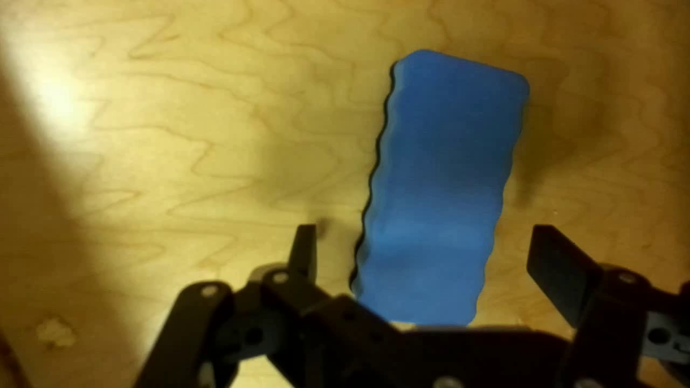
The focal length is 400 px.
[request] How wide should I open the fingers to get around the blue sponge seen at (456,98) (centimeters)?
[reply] 5.5 cm
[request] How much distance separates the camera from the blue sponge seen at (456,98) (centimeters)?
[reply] 15.1 cm
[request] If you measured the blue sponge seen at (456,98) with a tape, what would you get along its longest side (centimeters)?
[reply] 10.6 cm
